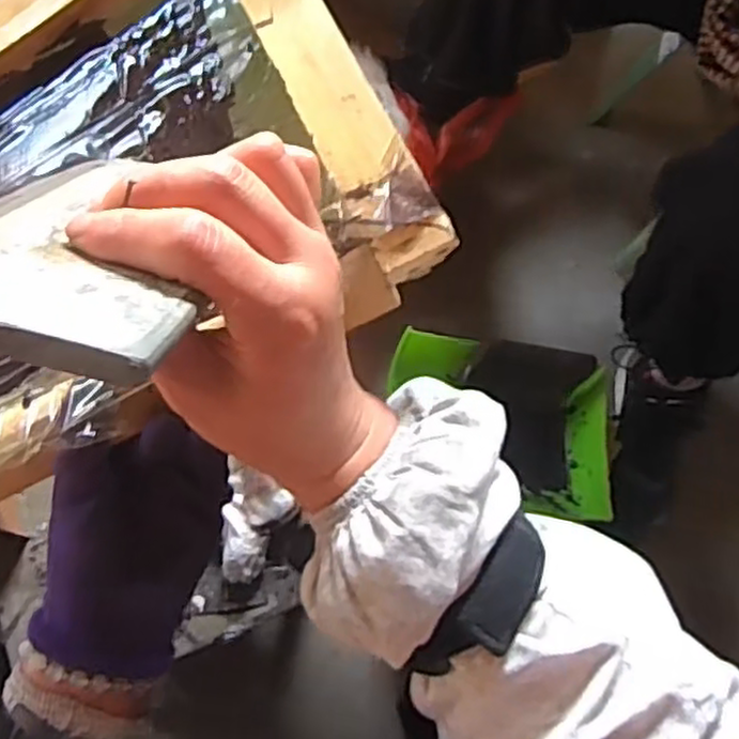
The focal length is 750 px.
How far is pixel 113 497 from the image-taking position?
35.8 centimetres

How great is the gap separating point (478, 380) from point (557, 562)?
521 millimetres

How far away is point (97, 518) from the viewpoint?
1.156 ft

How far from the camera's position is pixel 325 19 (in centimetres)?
33.1

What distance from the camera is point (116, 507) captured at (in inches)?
14.12

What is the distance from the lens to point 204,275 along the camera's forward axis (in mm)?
216

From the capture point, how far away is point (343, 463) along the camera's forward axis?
0.297m

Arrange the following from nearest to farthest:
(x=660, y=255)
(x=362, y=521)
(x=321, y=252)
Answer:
(x=321, y=252), (x=362, y=521), (x=660, y=255)

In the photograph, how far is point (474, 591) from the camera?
1.022ft

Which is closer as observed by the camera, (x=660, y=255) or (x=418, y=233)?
(x=418, y=233)

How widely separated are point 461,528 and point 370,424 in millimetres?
52

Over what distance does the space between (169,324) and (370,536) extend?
0.394 ft

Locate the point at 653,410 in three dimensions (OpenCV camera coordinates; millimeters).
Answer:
(321, 37, 953)

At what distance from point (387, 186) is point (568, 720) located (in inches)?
8.33

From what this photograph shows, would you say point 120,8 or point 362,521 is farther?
point 120,8

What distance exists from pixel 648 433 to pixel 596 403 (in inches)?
3.95

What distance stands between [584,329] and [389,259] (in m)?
0.895

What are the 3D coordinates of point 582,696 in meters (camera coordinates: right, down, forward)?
(0.075, 0.117, 0.319)

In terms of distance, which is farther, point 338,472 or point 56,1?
point 56,1

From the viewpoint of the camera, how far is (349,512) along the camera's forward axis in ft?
0.969

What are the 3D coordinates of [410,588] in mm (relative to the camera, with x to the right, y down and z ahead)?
(11, 72, 276)

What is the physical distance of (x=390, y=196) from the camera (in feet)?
1.014

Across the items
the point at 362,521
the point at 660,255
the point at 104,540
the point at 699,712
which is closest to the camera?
the point at 362,521
